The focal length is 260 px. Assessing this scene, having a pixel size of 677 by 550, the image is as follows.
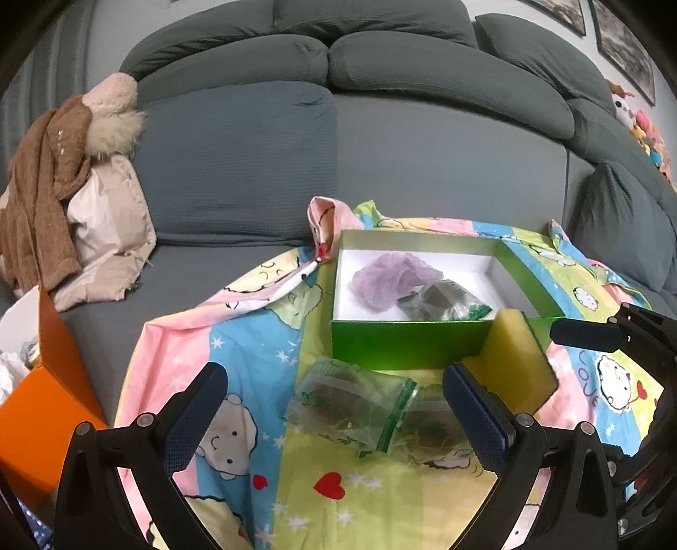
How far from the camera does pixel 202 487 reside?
144 millimetres

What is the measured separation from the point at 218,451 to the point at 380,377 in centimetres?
15.9

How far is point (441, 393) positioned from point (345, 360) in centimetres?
10.8

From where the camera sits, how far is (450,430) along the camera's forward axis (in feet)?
0.517

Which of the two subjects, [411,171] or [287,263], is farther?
[411,171]

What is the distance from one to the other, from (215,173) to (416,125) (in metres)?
0.477

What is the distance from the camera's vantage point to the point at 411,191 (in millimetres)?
602

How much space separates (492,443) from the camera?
0.062 metres

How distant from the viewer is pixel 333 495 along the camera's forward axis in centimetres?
16.5

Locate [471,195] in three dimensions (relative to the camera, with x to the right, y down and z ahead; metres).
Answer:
(0.356, -0.244, 0.586)

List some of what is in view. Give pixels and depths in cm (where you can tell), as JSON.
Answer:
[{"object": "orange box", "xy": [38, 406]}, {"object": "green box", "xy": [406, 343], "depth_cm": 24.1}, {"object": "grey sofa", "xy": [339, 148]}, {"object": "purple mesh puff", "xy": [389, 279]}, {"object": "clear zip bag", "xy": [444, 303]}, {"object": "yellow sponge", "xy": [514, 360], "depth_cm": 17.0}]

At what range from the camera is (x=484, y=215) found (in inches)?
23.67

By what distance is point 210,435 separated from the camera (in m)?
0.190

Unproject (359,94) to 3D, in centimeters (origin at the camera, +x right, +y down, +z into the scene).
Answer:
(6.0, -48.0, 51.4)

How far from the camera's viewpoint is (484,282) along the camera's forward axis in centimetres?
39.4

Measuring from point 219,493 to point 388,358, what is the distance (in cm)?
20.7

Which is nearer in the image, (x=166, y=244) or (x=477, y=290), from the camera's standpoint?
(x=477, y=290)
